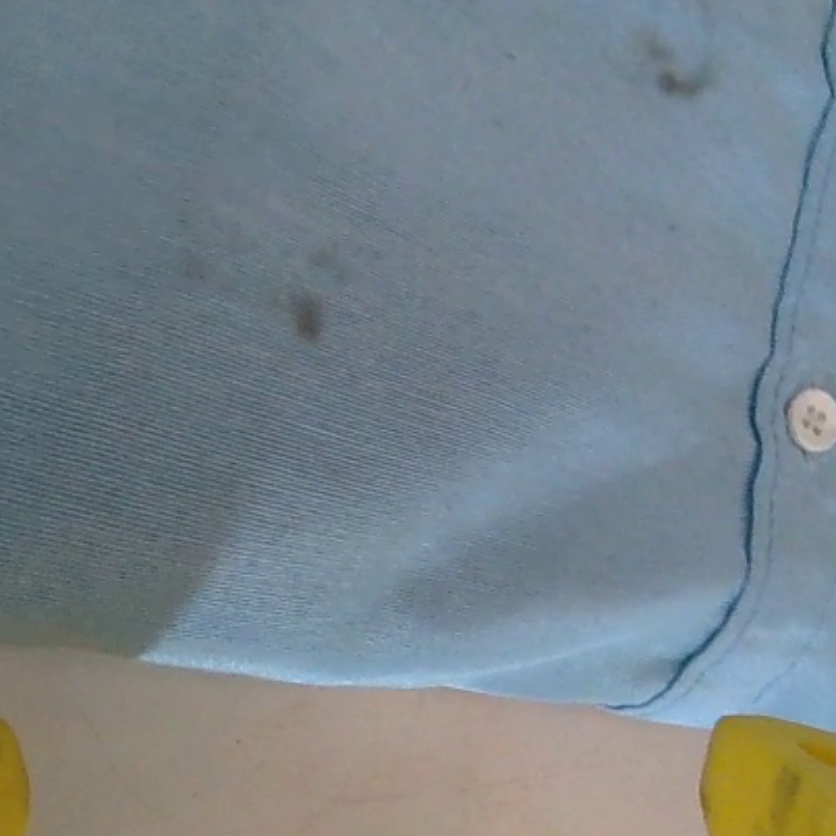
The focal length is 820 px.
Input: To slip past the white button at (x=812, y=415) without contact, should the gripper travel along the left or right part of the frame?
Output: left
Input: Of left or right, which half of the picture contains the white button at (x=812, y=415)?
Output: right
